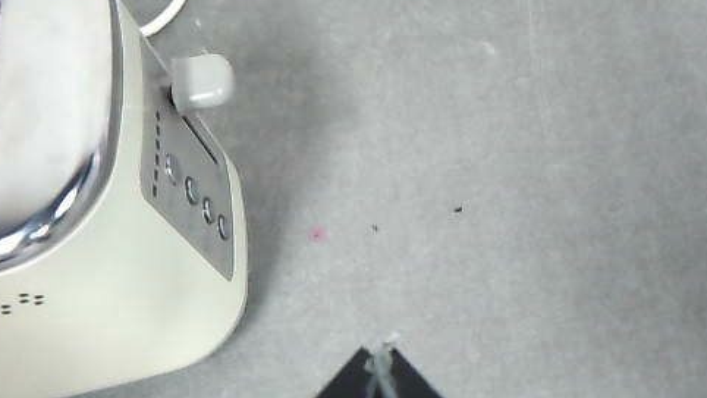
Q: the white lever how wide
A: 2.8 cm.
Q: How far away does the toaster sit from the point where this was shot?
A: 23.9 cm.
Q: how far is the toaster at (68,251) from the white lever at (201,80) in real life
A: 10.4 cm.
